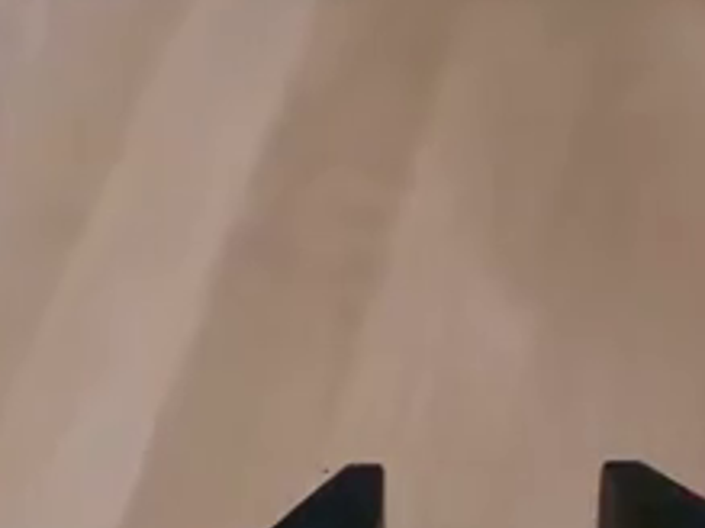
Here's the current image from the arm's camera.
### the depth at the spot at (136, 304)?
About 11.8 in

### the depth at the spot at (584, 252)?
About 11.4 in

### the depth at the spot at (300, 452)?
About 10.5 in

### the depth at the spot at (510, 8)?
About 13.6 in

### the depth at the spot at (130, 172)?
About 12.9 in

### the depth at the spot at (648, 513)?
About 3.5 in

